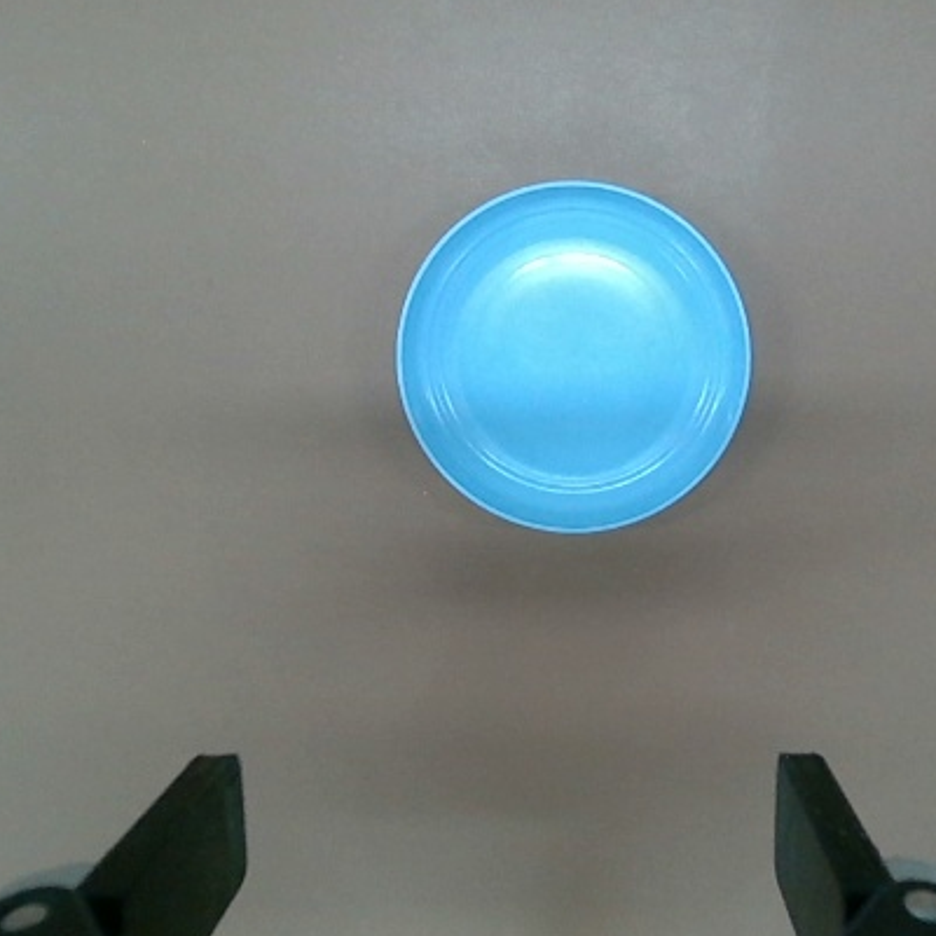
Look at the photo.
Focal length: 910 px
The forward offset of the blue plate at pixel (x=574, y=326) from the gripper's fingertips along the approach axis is 37 cm.
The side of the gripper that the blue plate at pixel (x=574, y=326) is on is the right.
